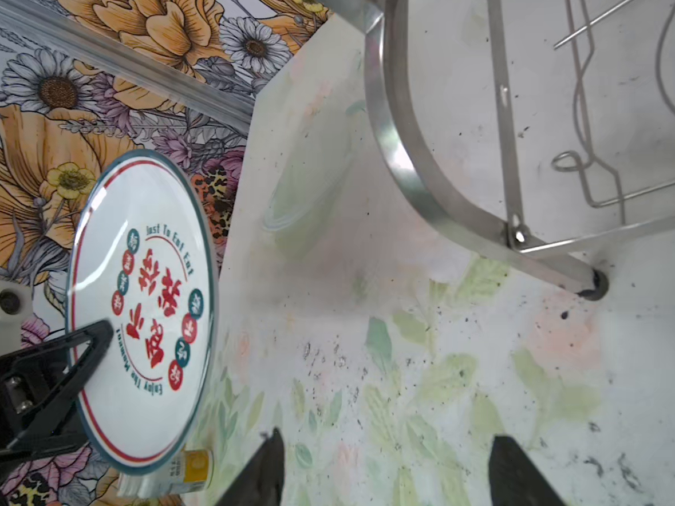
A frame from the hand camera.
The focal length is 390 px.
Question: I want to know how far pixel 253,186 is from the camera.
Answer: Estimated at 70.5 cm.

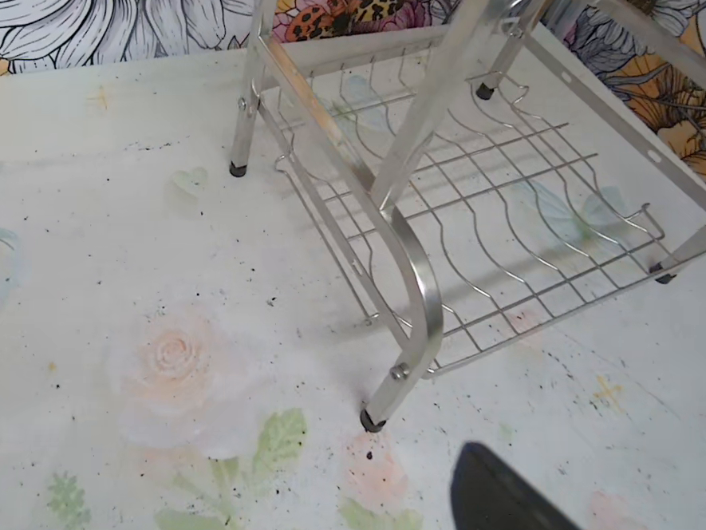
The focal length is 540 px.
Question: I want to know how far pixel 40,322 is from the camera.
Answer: Estimated at 36.8 cm.

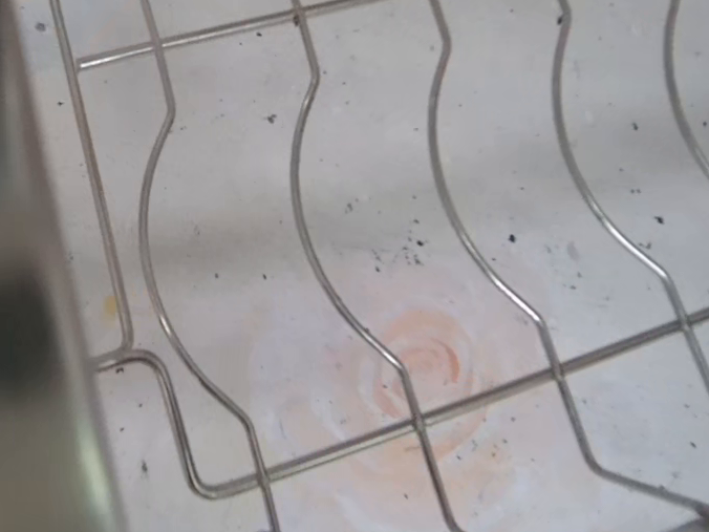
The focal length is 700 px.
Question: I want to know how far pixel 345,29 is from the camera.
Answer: Estimated at 22.0 cm.

